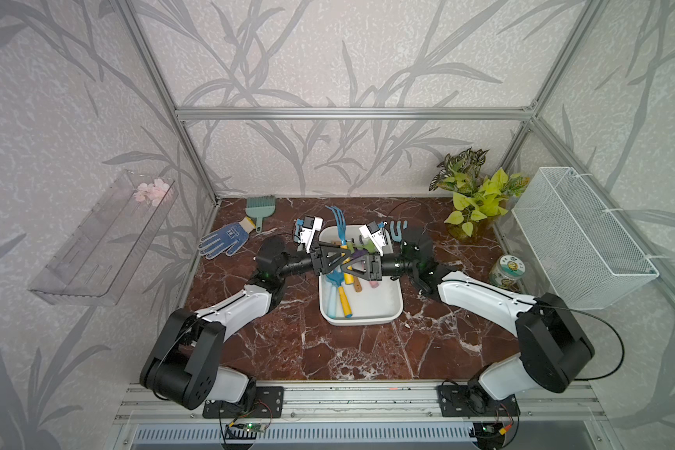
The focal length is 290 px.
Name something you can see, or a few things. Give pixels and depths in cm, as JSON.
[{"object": "blue dotted work glove", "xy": [233, 235], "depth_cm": 109.9}, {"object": "white wire mesh basket", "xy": [584, 272], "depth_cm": 94.4}, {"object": "potted green plant", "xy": [479, 198], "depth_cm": 90.2}, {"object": "pink artificial flowers", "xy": [158, 192], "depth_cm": 76.9}]
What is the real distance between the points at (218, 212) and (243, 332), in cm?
52.7
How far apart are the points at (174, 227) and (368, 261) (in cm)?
71.0
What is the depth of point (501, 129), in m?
1.029
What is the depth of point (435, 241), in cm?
108.8
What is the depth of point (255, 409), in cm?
73.4
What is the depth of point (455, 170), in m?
1.019
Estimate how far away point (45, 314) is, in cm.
56.3
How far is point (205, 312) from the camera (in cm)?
49.6
